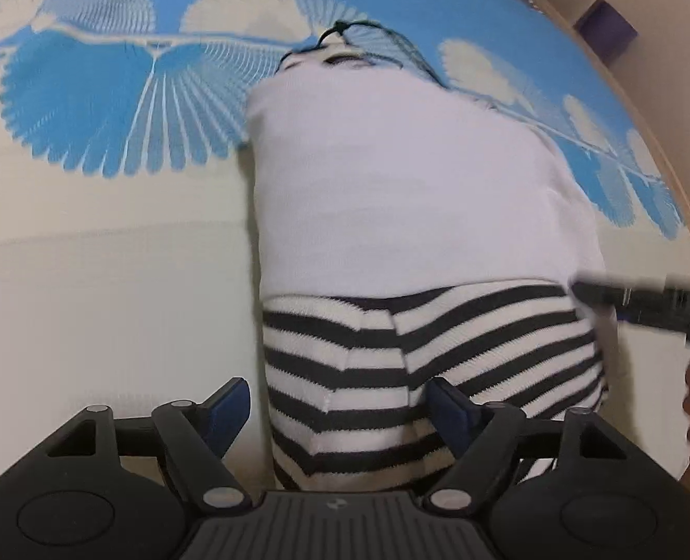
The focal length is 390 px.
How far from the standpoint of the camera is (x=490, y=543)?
0.05m

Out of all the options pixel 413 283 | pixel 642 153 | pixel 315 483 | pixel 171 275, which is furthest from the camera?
pixel 642 153

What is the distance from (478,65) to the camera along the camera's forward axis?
48.7 centimetres

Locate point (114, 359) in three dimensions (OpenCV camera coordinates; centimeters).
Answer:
(-12.2, 4.1, 17.6)

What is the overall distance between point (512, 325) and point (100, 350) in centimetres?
21.3

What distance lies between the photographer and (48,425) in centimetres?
14.6

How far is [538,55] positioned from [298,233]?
2.610 ft

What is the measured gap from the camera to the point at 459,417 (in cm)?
11.1

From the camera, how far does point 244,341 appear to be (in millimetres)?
209

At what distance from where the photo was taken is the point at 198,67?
0.926 ft

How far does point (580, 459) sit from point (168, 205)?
0.792ft

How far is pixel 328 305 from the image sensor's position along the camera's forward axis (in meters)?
0.17

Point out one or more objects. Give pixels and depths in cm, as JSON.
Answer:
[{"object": "blue-and-cream patterned mat", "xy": [91, 267], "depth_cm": 18.8}]

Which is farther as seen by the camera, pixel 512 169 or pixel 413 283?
pixel 512 169

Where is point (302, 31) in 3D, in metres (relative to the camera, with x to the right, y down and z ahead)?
(-0.045, -0.272, 0.360)

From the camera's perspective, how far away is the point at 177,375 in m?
0.19

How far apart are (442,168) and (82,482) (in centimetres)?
20.4

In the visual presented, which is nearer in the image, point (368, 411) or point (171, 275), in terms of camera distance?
point (368, 411)
